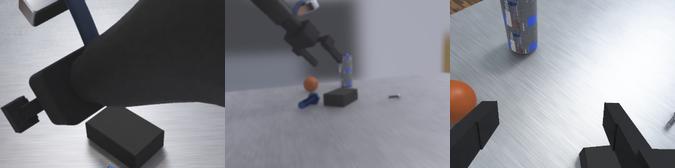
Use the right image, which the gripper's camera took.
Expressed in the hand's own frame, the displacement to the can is 5.0 cm left, 9.9 cm up and 12.8 cm forward.
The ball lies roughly 13.4 cm from the fingertips.
